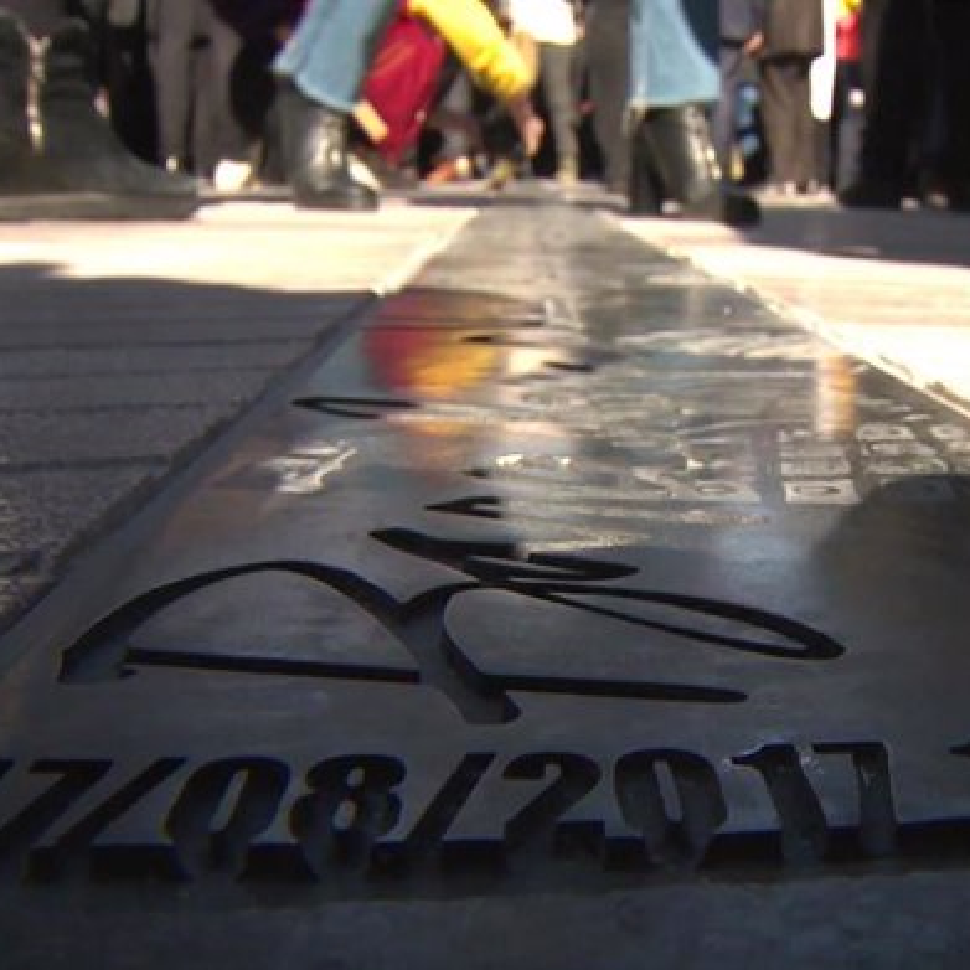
Input: how wide would u say the ankle boot @ x=97, y=142 is
Output: about 8cm
Input: What's the z-distance of the ankle boot @ x=97, y=142 from the camera?
Output: about 304cm
